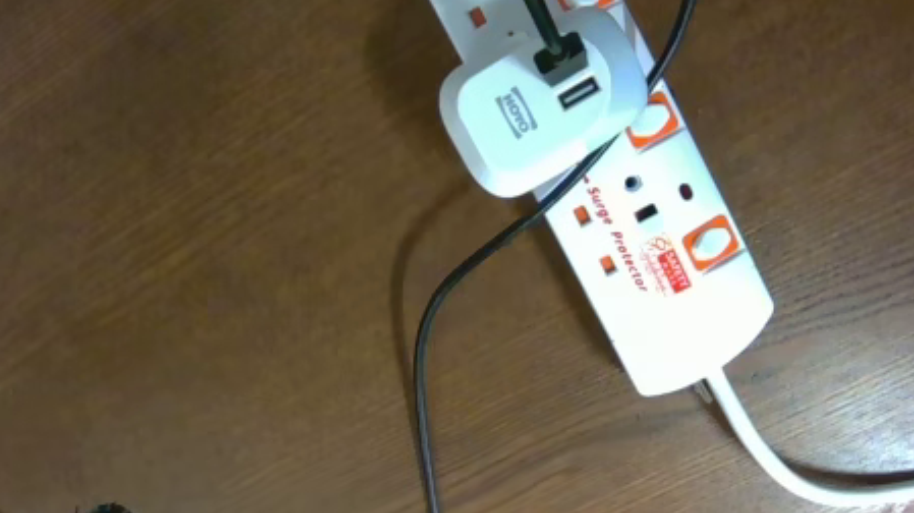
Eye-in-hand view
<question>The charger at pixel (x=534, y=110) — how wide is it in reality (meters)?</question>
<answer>Approximately 0.045 m.</answer>
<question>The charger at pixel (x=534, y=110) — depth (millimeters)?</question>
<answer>Maybe 226 mm.</answer>
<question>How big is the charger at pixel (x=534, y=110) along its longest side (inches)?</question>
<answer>2.7 in.</answer>
